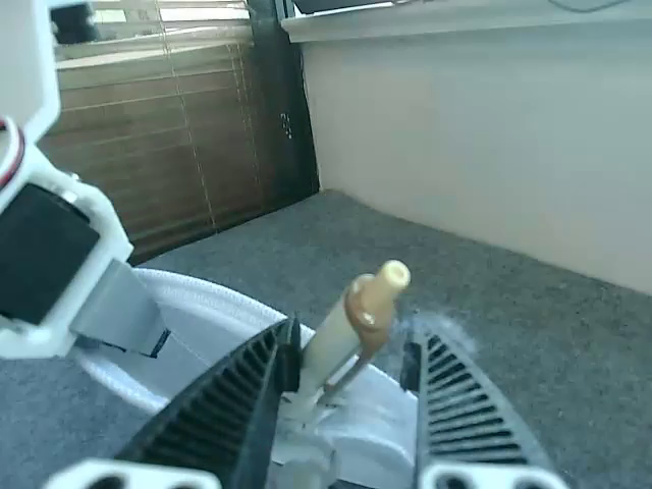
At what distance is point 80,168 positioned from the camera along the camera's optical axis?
58.7 cm

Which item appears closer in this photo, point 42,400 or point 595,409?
point 595,409

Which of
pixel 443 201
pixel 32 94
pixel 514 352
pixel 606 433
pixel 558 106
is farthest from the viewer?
pixel 443 201

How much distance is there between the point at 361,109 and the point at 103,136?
338 mm

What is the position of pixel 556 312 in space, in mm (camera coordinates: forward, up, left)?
(404, -59, -193)

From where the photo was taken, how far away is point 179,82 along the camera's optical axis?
0.620 metres

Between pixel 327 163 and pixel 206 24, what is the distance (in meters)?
0.260

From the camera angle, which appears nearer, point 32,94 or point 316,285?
point 32,94

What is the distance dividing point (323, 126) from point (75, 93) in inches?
13.14

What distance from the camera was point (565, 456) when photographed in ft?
0.929

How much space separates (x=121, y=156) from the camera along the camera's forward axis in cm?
61.7

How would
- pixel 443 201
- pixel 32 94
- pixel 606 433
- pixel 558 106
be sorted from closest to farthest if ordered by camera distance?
pixel 32 94, pixel 606 433, pixel 558 106, pixel 443 201

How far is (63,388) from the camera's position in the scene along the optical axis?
0.397 meters

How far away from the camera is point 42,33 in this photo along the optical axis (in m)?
0.121

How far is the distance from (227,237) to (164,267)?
9.2cm

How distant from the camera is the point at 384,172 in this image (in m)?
0.644

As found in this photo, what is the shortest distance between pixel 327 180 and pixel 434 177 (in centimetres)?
23.1

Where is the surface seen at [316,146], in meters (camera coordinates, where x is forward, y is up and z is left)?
(0.748, 0.161, 0.033)

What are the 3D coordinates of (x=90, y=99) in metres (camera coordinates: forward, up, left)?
(0.562, 0.177, 0.300)

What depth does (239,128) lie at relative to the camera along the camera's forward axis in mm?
691

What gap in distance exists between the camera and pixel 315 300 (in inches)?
18.34

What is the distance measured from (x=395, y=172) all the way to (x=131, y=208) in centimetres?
37.3

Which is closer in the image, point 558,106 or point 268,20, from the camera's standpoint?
point 558,106
